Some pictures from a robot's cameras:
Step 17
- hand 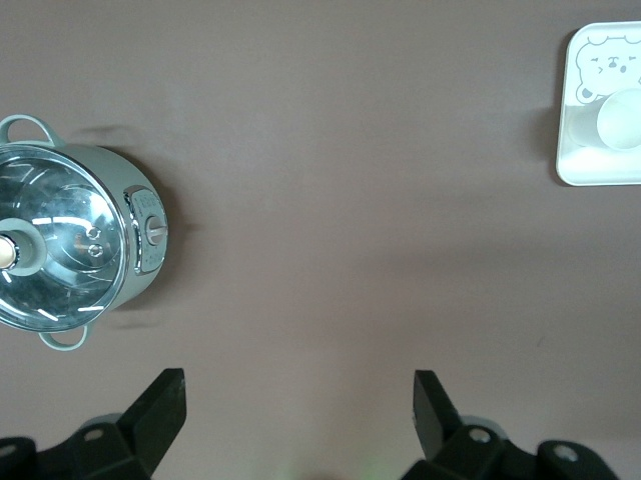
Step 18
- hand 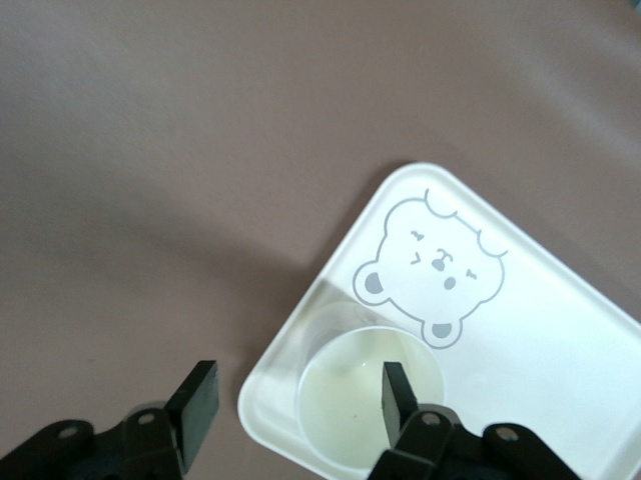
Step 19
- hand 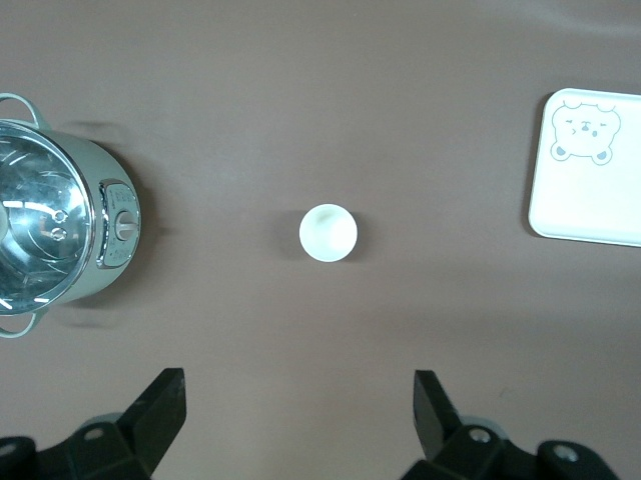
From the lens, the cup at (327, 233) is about 536 millimeters away.
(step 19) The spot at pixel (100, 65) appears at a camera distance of 587 millimeters.
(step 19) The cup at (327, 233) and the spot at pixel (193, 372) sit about 325 millimeters from each other.
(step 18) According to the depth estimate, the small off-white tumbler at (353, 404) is 229 millimeters from the camera.
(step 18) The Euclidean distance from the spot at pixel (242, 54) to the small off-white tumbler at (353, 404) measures 225 millimeters.
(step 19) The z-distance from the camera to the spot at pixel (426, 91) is 581 millimeters.
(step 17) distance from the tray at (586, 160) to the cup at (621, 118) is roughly 66 millimeters
